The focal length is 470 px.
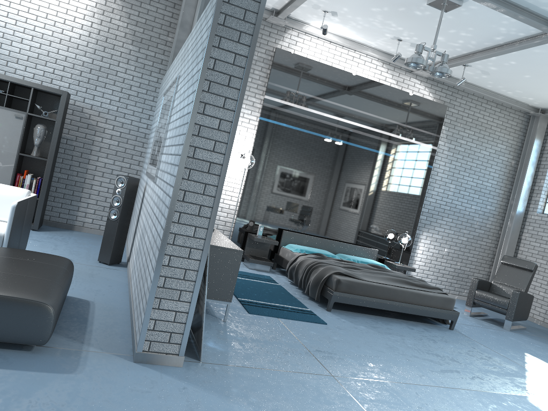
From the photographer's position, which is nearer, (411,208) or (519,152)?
(411,208)

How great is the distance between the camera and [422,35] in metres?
6.99

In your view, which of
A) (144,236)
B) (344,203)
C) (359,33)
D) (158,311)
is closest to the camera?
(158,311)

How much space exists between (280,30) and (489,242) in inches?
229

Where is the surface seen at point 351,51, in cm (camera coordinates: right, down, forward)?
(133, -265, 814)

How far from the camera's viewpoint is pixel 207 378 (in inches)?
122

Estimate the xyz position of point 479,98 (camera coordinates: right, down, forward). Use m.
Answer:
(3.93, -2.04, 9.06)

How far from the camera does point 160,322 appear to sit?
10.2 feet

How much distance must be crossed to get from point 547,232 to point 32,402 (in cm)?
905

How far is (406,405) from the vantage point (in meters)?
3.43

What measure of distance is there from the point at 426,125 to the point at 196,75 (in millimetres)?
6311

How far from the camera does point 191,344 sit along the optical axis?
3618mm

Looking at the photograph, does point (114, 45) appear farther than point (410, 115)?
No

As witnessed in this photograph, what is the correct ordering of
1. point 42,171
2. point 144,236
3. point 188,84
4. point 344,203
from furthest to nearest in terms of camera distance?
point 344,203 → point 42,171 → point 144,236 → point 188,84

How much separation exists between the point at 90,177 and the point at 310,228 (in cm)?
359

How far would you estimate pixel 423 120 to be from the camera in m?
8.56

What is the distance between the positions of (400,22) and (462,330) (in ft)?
14.4

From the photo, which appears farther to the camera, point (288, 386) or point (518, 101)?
point (518, 101)

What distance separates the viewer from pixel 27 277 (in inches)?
124

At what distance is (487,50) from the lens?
693 centimetres

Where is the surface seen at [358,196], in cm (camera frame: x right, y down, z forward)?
(148, -15, 832)

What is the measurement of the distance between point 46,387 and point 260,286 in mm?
3833

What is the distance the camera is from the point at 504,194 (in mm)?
9493
